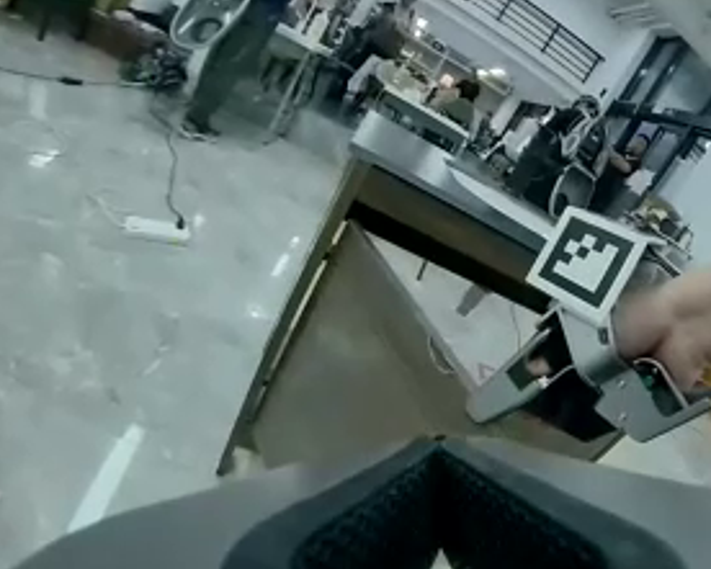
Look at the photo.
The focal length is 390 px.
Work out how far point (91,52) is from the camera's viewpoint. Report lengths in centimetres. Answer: 251.5
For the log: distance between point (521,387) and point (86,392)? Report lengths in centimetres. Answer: 95.2
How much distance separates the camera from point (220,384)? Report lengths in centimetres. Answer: 104.2
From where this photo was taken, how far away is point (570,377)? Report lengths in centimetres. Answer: 25.3
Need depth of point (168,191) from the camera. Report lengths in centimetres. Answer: 165.0
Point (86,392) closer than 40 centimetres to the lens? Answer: Nope
